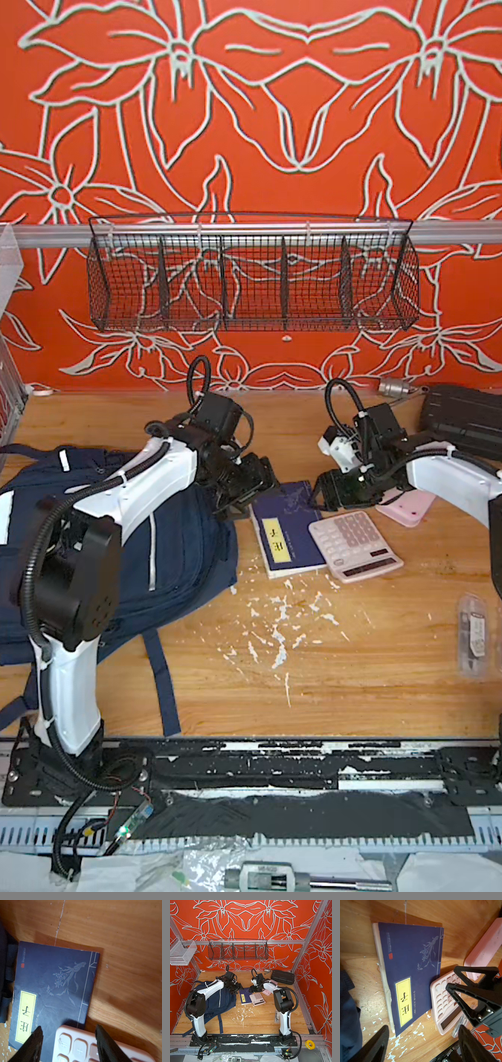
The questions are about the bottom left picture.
Relative to the gripper, how far over to the left or right is the yellow label at (26, 1016)?
It comes to 7.6 cm to the left.
Identify whether the end effector should move up or down in the wrist image to point at the pink calculator at (83, 1045).
The answer is down.
Is the gripper going to be short of the yellow label at (26, 1016) even after moving 4 cm in the direction it points?
Yes
What's the depth to the pink calculator at (83, 1045)?
Close to 11.9 cm.
